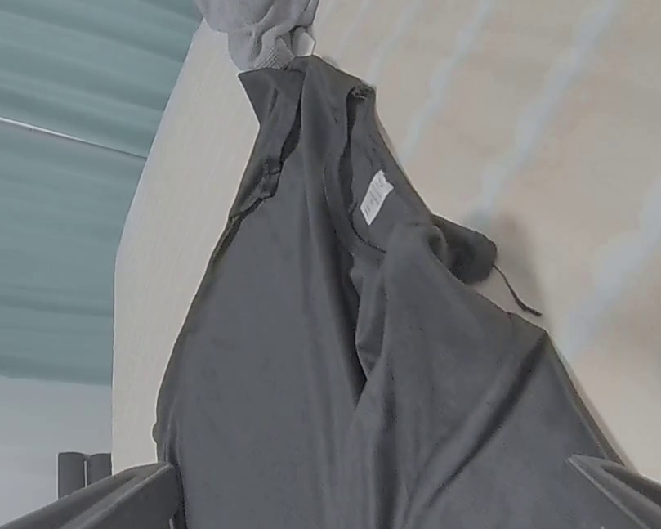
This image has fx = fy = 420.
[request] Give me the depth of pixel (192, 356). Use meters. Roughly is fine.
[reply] 0.52 m
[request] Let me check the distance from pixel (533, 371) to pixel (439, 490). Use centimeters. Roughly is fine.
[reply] 8 cm
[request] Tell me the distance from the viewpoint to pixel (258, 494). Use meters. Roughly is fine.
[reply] 0.33 m
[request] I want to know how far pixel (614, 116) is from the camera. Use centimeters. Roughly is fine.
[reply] 15 cm
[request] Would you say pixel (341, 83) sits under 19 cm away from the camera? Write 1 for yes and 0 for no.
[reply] 0
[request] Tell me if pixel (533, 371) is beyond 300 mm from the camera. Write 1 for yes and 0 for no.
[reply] 0
